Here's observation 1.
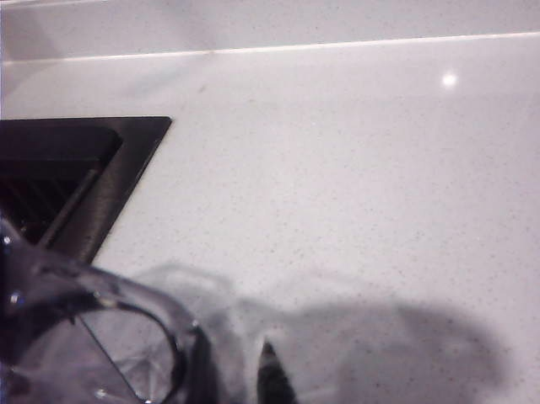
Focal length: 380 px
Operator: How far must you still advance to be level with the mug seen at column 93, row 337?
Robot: Depth-wise, along the approach, the mug seen at column 93, row 337 lies in front of the fingers by 4.3 cm.
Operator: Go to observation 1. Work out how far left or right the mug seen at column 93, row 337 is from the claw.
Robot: The lateral shift required before the jaws line up with the mug seen at column 93, row 337 is 6.7 cm left.
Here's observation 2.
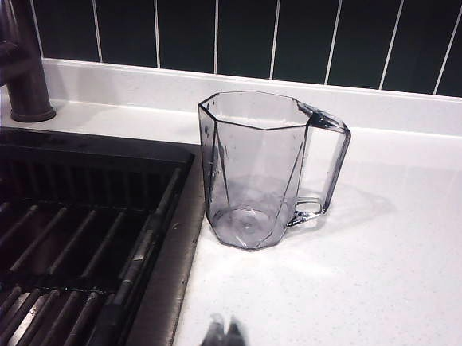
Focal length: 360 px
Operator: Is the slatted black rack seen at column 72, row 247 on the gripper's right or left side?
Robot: Measured against the claw, the slatted black rack seen at column 72, row 247 lies left.
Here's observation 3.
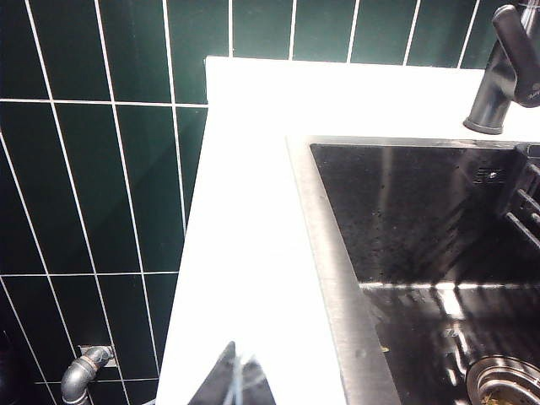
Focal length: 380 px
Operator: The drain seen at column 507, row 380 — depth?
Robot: The drain seen at column 507, row 380 lies at roughly 42.4 cm from the camera.
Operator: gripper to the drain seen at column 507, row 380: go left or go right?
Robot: The lateral correction needed for the drain seen at column 507, row 380 is to the right.
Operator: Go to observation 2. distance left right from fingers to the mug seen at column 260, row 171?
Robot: The sideways correction needed to align the end effector with the mug seen at column 260, row 171 is 0.6 cm right.
